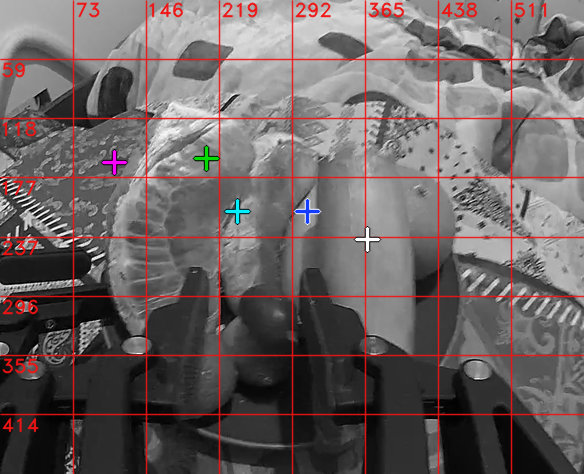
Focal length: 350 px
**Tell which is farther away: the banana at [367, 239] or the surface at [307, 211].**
the surface at [307, 211]

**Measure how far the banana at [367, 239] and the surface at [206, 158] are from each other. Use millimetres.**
71mm

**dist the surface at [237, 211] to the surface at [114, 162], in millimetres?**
180mm

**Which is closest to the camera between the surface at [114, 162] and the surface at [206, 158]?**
the surface at [206, 158]

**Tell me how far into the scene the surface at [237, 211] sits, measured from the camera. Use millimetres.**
152mm

